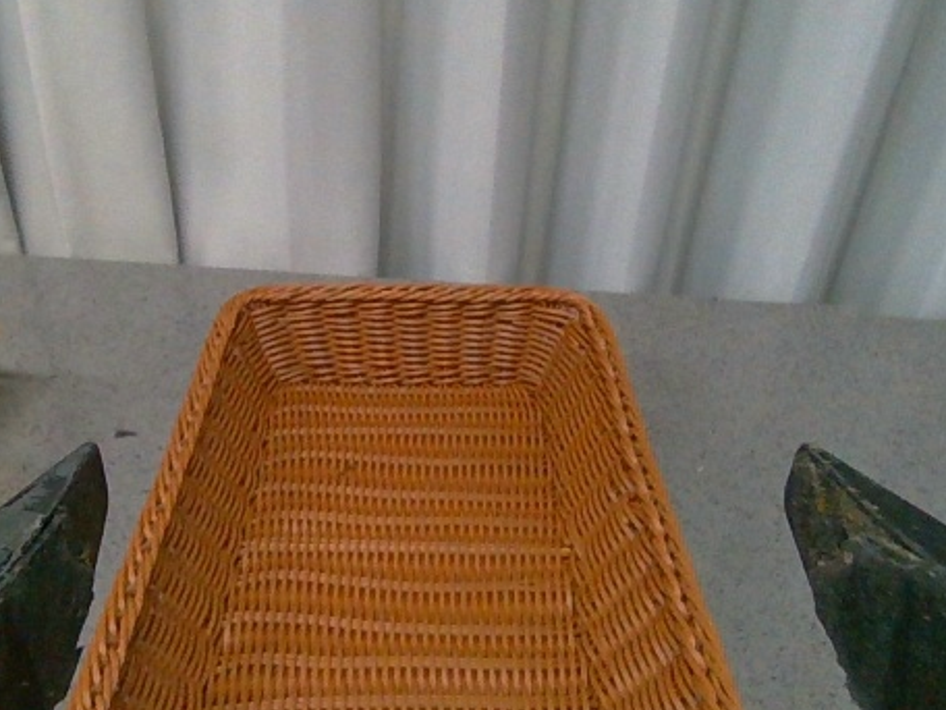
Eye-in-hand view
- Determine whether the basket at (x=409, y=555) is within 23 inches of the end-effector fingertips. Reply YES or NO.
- YES.
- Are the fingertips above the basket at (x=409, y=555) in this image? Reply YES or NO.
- YES.
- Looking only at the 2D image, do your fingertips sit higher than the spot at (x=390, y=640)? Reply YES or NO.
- YES.
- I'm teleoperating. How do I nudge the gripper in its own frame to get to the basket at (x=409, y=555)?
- Right 0.6 inches, down 10.5 inches, forward 8.8 inches.
